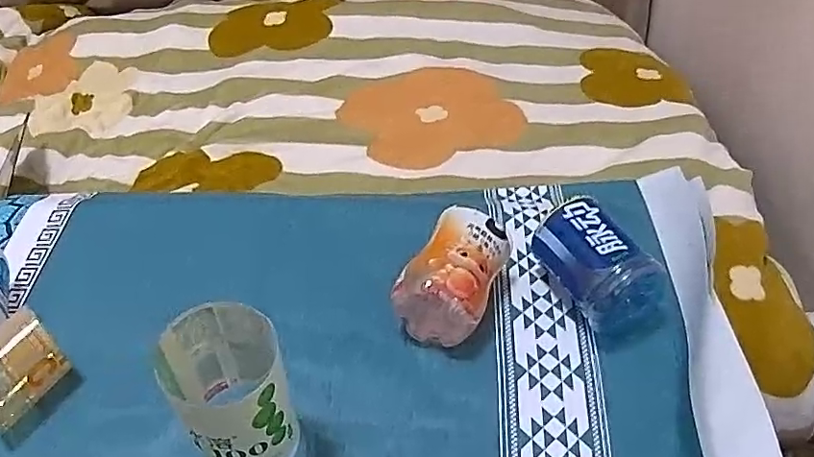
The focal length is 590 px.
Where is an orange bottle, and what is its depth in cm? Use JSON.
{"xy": [456, 273], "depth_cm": 36.9}
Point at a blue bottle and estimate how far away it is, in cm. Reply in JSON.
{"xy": [600, 258], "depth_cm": 37.8}
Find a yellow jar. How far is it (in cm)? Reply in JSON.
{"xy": [18, 378], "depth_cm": 33.5}
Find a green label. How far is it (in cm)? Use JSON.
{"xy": [245, 434], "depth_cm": 28.1}
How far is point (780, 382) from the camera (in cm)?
55.2
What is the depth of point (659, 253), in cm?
46.0
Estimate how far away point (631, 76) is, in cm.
97.0
